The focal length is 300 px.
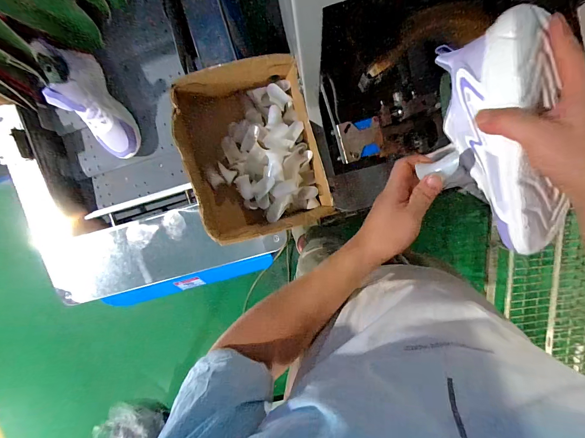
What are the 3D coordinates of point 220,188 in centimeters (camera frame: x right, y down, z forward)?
(-15.3, -6.5, 64.0)

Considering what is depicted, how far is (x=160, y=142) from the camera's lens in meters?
0.746

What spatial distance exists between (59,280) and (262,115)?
2.297 feet

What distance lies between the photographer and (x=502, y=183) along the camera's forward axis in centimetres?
32.2

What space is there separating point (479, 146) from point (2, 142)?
0.908m

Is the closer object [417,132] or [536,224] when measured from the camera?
[536,224]

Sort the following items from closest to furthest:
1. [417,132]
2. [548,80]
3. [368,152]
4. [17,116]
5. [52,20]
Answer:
1. [548,80]
2. [368,152]
3. [417,132]
4. [52,20]
5. [17,116]

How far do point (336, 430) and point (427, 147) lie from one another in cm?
45.5

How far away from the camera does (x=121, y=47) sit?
0.670 m

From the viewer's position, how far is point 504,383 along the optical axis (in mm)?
260

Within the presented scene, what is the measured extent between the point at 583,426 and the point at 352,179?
463 millimetres

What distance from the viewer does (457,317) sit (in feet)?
1.068

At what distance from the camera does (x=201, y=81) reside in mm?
531

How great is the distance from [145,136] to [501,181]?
732 millimetres

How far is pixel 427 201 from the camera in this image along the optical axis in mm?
364

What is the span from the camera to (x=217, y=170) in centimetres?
63.4

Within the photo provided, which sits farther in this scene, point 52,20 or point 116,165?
point 116,165

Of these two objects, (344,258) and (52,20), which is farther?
(52,20)

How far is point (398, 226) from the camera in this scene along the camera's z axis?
0.367 meters

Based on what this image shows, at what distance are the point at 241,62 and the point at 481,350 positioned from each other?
1.839 ft

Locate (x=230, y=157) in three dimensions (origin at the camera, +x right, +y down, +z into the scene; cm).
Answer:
(-12.9, -12.8, 62.3)

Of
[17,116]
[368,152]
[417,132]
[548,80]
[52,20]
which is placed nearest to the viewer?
[548,80]

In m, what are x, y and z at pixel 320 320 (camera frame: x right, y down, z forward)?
(0.035, 0.129, 0.382)
